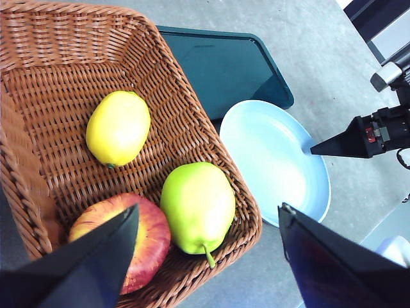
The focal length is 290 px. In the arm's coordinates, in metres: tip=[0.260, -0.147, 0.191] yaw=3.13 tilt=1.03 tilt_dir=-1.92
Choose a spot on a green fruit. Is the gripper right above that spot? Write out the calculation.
Green fruit: pixel (198, 206)
Where the gripper would land: (113, 288)
Error right in the picture ≈ 0.042 m
Error up in the picture ≈ 0.054 m
Picture right, in the arm's axes = (cos(yaw), sin(yaw)) = (cos(3.13), sin(3.13)) = (-1.000, 0.012)
Picture up, in the arm's axes = (-sin(yaw), cos(yaw)) = (-0.012, -1.000)
Move = error right · picture right + error up · picture up = 0.042 · (-1.000, 0.012) + 0.054 · (-0.012, -1.000) = (-0.043, -0.053) m
New position = tip + move = (0.260, -0.147) + (-0.043, -0.053) = (0.217, -0.200) m
Distance to move = √((-0.043)² + (-0.053)²) = 0.068 m
Lined up (within 0.02 m)? 0.068 ≥ 0.02, so no
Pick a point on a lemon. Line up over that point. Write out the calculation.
Lemon: pixel (117, 127)
Where the gripper would land: (113, 288)
Error right in the picture ≈ -0.032 m
Error up in the picture ≈ 0.121 m
Picture right, in the arm's axes = (cos(yaw), sin(yaw)) = (cos(3.13), sin(3.13)) = (-1.000, 0.012)
Picture up, in the arm's axes = (-sin(yaw), cos(yaw)) = (-0.012, -1.000)
Move = error right · picture right + error up · picture up = -0.032 · (-1.000, 0.012) + 0.121 · (-0.012, -1.000) = (0.031, -0.121) m
New position = tip + move = (0.260, -0.147) + (0.031, -0.121) = (0.291, -0.268) m
Distance to move = √(0.031² + (-0.121)²) = 0.125 m
Lined up to begin with (within 0.02 m)? 0.125 ≥ 0.02, so no
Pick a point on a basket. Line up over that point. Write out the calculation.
Basket: pixel (39, 77)
Where the gripper would land: (113, 288)
Error right in the picture ≈ -0.113 m
Error up in the picture ≈ 0.190 m
Picture right, in the arm's axes = (cos(yaw), sin(yaw)) = (cos(3.13), sin(3.13)) = (-1.000, 0.012)
Picture up, in the arm's axes = (-sin(yaw), cos(yaw)) = (-0.012, -1.000)
Move = error right · picture right + error up · picture up = -0.113 · (-1.000, 0.012) + 0.190 · (-0.012, -1.000) = (0.111, -0.191) m
New position = tip + move = (0.260, -0.147) + (0.111, -0.191) = (0.371, -0.338) m
Distance to move = √(0.111² + (-0.191)²) = 0.221 m
Lined up to begin with (within 0.02 m)? 0.221 ≥ 0.02, so no
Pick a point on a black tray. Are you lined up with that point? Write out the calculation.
Black tray: pixel (218, 64)
Where the gripper would land: (113, 288)
Error right in the picture ≈ 0.105 m
Error up in the picture ≈ 0.336 m
Picture right, in the arm's axes = (cos(yaw), sin(yaw)) = (cos(3.13), sin(3.13)) = (-1.000, 0.012)
Picture up, in the arm's axes = (-sin(yaw), cos(yaw)) = (-0.012, -1.000)
Move = error right · picture right + error up · picture up = 0.105 · (-1.000, 0.012) + 0.336 · (-0.012, -1.000) = (-0.109, -0.335) m
New position = tip + move = (0.260, -0.147) + (-0.109, -0.335) = (0.151, -0.482) m
Distance to move = √((-0.109)² + (-0.335)²) = 0.352 m
Lined up (within 0.02 m)? 0.352 ≥ 0.02, so no
